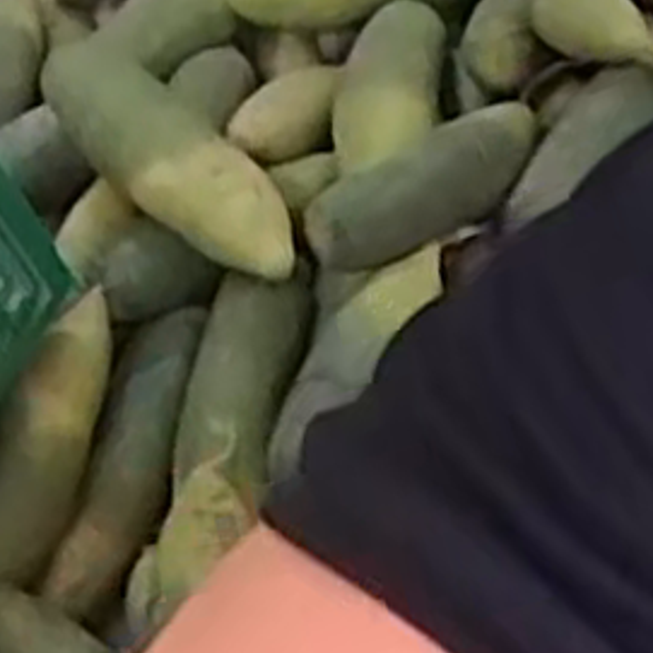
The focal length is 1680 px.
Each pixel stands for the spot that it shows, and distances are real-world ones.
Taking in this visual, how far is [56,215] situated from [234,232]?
0.19m

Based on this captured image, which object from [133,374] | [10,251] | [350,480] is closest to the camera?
[350,480]

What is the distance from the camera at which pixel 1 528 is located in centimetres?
86.3

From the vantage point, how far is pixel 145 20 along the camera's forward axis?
1.09 metres

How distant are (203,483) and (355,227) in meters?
0.16

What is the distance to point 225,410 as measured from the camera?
0.89 m

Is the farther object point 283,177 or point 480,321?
point 283,177

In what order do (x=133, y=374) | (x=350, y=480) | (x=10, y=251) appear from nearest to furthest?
(x=350, y=480) < (x=10, y=251) < (x=133, y=374)

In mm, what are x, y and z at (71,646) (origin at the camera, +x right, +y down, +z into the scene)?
(-120, 150, 812)

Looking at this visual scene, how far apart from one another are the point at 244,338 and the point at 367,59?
0.692 ft

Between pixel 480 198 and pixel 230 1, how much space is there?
11.36 inches

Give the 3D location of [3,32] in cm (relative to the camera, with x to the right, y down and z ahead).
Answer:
(-21.6, -19.7, 112.5)

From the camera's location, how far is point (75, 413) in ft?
2.95

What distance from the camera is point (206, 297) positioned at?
3.079ft

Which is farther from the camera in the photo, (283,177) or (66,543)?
(283,177)

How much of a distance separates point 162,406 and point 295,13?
0.33 metres

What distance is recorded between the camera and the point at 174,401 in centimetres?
91.5

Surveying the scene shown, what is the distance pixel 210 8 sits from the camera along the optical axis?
3.638 ft

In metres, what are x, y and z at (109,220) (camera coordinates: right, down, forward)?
(-0.126, -0.062, 0.983)

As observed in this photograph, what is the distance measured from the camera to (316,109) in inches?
39.73

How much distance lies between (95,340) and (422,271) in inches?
7.08

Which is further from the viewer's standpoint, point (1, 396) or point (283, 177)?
point (283, 177)

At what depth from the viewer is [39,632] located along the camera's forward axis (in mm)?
808
